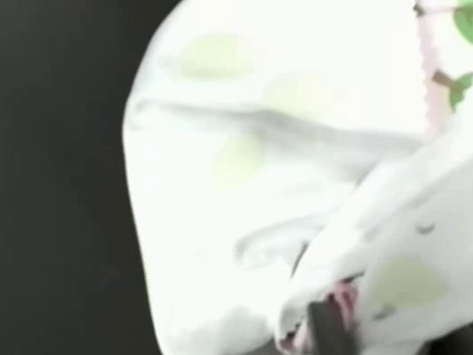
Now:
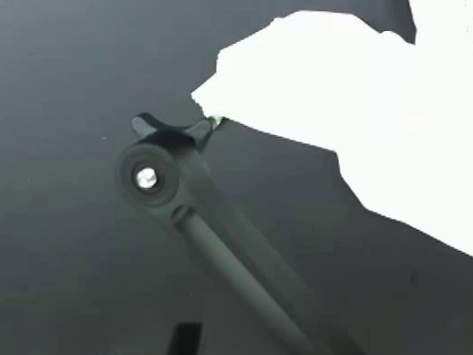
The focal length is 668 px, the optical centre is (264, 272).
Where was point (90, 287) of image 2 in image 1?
out of view
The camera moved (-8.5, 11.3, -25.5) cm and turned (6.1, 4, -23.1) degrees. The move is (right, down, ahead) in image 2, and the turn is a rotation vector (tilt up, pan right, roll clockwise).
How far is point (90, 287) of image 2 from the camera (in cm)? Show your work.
Match in image 1: out of view, so can't triangulate
Estimated depth ≈ 53.2 cm
